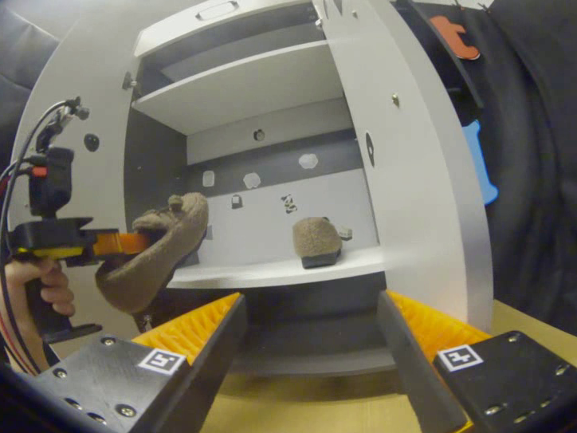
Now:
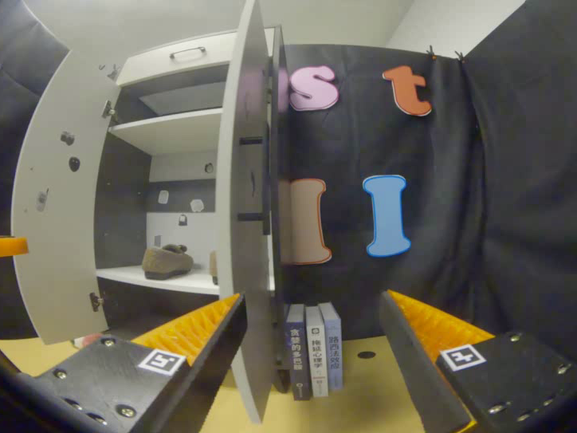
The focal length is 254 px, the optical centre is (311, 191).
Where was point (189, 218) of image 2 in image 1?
[244, 198]
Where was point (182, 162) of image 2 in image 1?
[224, 135]
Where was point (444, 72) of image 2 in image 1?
[477, 20]
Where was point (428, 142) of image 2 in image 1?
[486, 85]
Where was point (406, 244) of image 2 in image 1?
[494, 192]
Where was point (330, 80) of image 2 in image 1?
hidden
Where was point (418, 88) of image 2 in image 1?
[460, 34]
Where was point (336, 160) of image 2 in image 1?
hidden
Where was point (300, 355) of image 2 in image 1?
hidden
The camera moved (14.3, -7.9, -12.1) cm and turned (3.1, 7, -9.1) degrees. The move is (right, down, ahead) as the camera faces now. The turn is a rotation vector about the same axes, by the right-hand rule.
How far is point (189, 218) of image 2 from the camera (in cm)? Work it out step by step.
Match in image 1: (244, 198)
Lens distortion: too large to triangulate
Estimated depth ≈ 75.8 cm
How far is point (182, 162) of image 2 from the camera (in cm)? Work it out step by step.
Match in image 1: (224, 135)
Lens distortion: too large to triangulate
Estimated depth ≈ 79.5 cm
